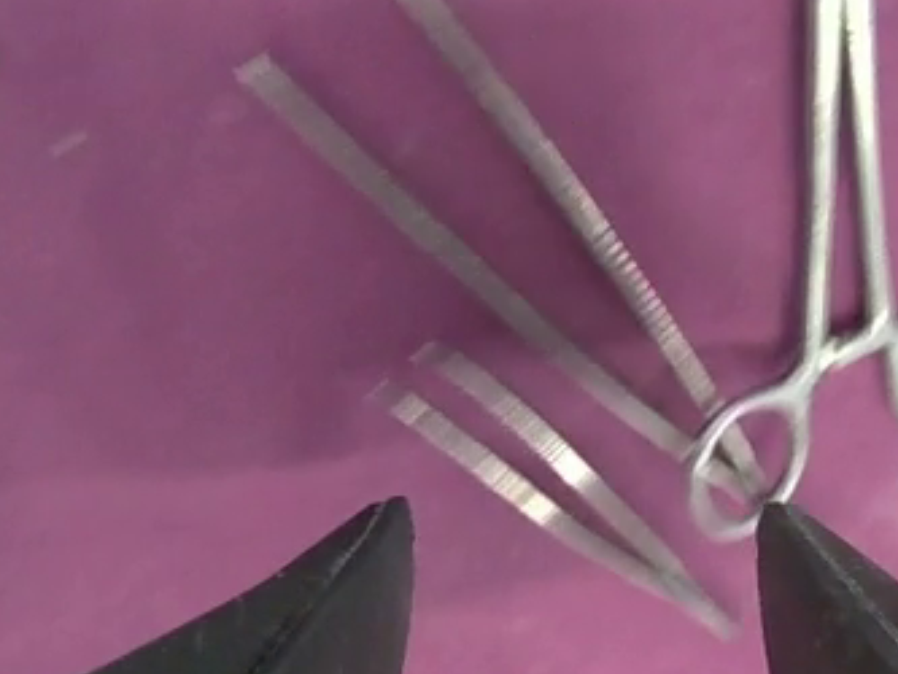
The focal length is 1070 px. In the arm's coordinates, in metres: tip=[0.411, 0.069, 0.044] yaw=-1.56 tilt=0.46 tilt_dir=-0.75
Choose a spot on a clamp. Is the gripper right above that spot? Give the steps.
Clamp: pixel (823, 144)
Spot straight below the gripper: (528, 423)
Offset right in the picture ~ 0.046 m
Offset up in the picture ~ 0.043 m
Picture right, in the arm's axes = (cos(yaw), sin(yaw)) = (cos(-1.56), sin(-1.56)) = (0.011, -1.000)
Picture up, in the arm's axes = (-sin(yaw), cos(yaw)) = (1.000, 0.011)
Move = offset right * picture right + offset up * picture up = 0.046 * (0.011, -1.000) + 0.043 * (1.000, 0.011) = (0.044, -0.046) m
Goal = tip + move = (0.411, 0.069) + (0.044, -0.046) = (0.455, 0.023) m
Length of the move = sqrt(0.044**2 + (-0.046)**2) = 0.064 m
Lined up (within 0.02 m)? 0.064 >= 0.02, so no
